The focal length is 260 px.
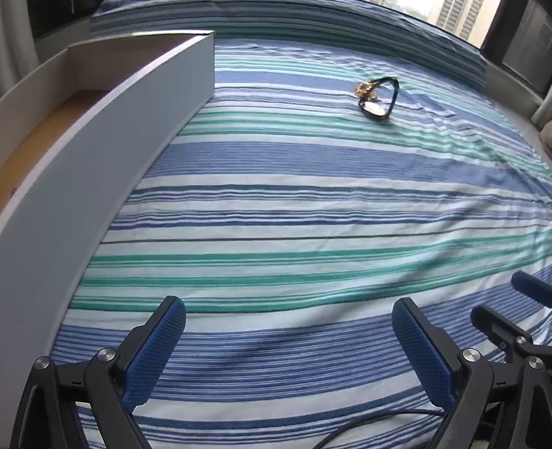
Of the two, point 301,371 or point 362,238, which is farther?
point 362,238

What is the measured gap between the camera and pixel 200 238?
217 millimetres

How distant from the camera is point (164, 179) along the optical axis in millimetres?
248

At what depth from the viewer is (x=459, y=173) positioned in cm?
31.4

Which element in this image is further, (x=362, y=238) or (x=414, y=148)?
(x=414, y=148)

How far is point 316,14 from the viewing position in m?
0.490

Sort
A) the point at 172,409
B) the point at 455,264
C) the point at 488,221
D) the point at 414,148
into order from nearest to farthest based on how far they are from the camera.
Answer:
the point at 172,409 < the point at 455,264 < the point at 488,221 < the point at 414,148

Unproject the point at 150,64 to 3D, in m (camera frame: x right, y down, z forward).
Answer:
(-0.124, -0.155, 0.200)

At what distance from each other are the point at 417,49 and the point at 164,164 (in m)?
0.736

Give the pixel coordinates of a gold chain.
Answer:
[364, 88]

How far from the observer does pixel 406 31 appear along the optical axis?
0.510 meters

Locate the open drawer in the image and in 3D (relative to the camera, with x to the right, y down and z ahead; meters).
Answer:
(90, 183), at (-0.150, -0.033, 0.171)

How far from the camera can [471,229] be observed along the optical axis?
10.02 inches

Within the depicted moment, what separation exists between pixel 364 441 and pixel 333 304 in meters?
0.115

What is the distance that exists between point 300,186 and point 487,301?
0.789 feet

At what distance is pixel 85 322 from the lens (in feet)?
0.527

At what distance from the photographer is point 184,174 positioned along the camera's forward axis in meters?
0.254

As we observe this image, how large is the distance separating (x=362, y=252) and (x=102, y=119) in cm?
24.7

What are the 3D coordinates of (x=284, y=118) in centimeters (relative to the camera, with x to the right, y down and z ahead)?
(1.1, -14.0, 32.7)

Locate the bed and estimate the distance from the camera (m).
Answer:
(311,208), 0.247 m
